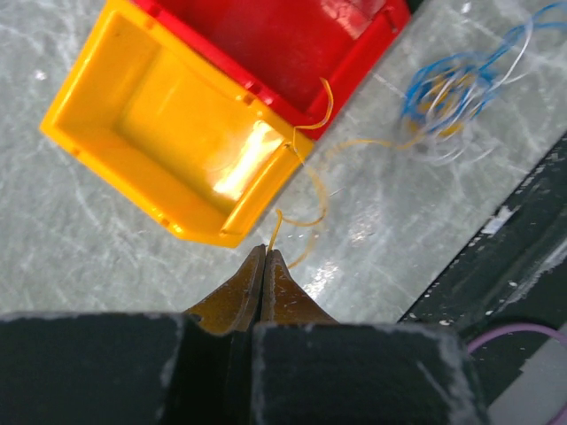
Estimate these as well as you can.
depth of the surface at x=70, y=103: 10.4 in.
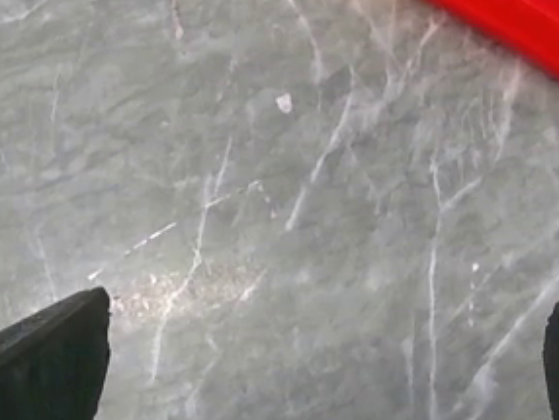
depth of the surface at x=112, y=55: 16.4 in.
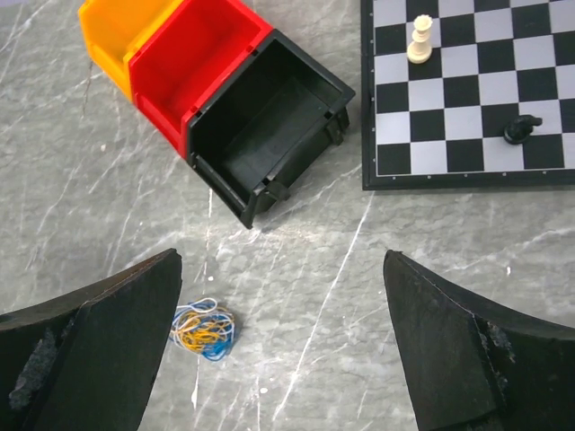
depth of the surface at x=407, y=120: 15.1 in.
